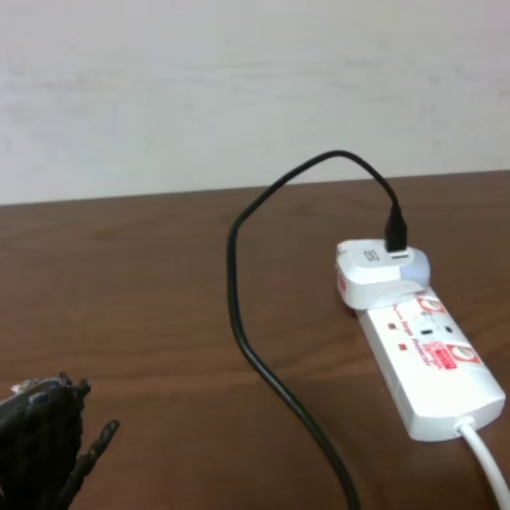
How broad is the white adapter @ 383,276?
7.0 centimetres
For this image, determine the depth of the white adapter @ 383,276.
34.3 centimetres
